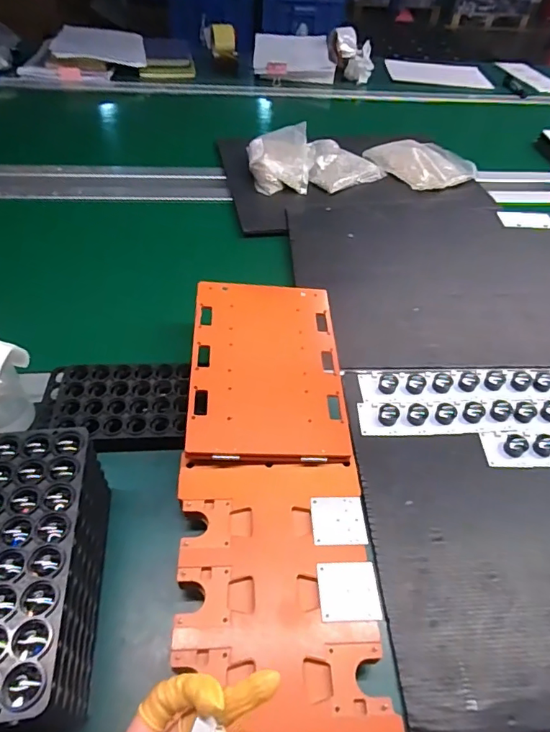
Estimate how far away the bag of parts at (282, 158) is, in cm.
89.9
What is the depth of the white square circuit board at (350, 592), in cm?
38.9
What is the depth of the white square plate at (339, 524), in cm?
43.2
